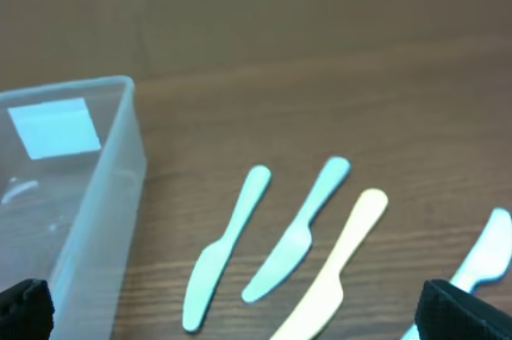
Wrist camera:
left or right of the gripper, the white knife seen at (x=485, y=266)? Confirmed: right.
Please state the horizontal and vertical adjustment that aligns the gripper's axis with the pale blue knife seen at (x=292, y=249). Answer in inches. The gripper should go 1.9in to the right and 4.6in down.
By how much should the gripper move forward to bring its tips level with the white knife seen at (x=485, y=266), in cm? 14.0cm.
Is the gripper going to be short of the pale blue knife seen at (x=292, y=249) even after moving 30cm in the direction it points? No
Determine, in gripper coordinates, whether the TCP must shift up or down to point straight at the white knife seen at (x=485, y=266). To aim directly at the white knife seen at (x=485, y=266), the end effector must shift, in its own frame, down.
